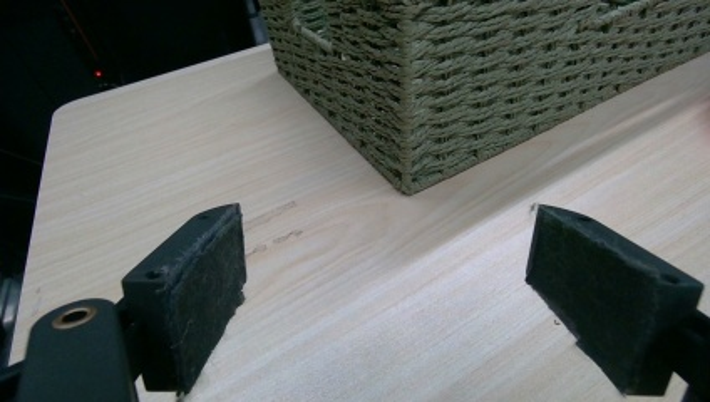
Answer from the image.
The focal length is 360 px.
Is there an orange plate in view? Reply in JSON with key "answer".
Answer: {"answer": "no"}
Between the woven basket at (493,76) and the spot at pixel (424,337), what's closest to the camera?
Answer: spot at pixel (424,337)
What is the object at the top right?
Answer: It is a green woven basket.
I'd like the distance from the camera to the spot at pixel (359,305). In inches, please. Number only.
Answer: 7.5
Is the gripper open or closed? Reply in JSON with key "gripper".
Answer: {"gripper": "open"}
